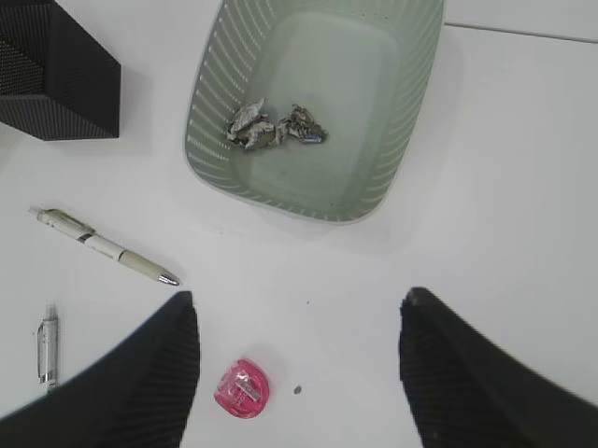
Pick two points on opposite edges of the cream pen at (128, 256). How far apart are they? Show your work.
Actual size ≈ 14.5 cm
Edges: (37, 209), (179, 283)
Apparent size = √((179 - 37)² + (283 - 209)²) = 160 px
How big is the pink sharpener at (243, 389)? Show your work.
Actual size ≈ 4.1 cm
Edges: (226, 372), (263, 409)
Apparent size = √((263 - 226)² + (409 - 372)²) = 52 px
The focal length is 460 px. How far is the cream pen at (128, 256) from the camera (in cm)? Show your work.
Distance = focal length × actual size / apparent size = 460 × 14.5 / 160 = 41.7 cm
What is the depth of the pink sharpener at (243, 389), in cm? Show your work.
Distance = focal length × actual size / apparent size = 460 × 4.1 / 52 = 36.3 cm
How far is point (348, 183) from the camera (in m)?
0.398
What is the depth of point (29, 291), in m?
0.404
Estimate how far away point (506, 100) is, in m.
0.401
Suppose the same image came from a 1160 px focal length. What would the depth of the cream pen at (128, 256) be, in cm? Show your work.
Distance = focal length × actual size / apparent size = 1160 × 14.5 / 160 = 105.1 cm
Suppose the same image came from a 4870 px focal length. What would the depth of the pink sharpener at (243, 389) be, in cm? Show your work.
Distance = focal length × actual size / apparent size = 4870 × 4.1 / 52 = 384.0 cm
